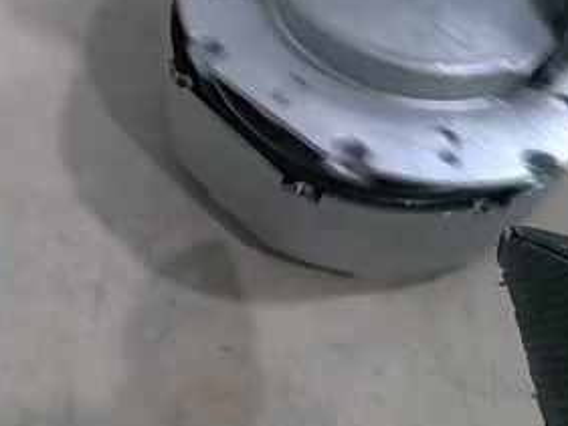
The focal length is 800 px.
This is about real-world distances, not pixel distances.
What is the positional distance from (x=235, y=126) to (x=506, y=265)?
2.25 inches

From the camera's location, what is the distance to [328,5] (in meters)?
0.151

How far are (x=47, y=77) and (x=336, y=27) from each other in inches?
3.16

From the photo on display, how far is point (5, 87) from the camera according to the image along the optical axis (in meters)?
0.188

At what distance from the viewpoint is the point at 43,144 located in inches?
7.13

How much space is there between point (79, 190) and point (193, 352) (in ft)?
0.151

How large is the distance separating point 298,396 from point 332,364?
10 millimetres

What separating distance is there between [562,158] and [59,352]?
0.102 m

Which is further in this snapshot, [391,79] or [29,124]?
[29,124]

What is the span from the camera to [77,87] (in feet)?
0.625

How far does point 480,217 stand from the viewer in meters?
0.151

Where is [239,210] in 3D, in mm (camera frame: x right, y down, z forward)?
(-9, 0, 164)

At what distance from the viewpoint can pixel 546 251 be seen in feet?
0.323

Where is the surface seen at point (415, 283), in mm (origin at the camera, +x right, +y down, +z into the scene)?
(27, 15, 175)

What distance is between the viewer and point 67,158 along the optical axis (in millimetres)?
180

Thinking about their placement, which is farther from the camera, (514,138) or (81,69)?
(81,69)

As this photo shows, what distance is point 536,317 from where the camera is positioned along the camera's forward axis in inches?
3.96

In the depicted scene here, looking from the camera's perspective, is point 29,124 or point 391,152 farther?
point 29,124

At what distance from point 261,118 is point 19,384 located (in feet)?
0.228

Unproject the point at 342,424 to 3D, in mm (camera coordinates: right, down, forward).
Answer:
(11, 41, 157)

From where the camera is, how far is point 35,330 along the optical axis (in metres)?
0.157
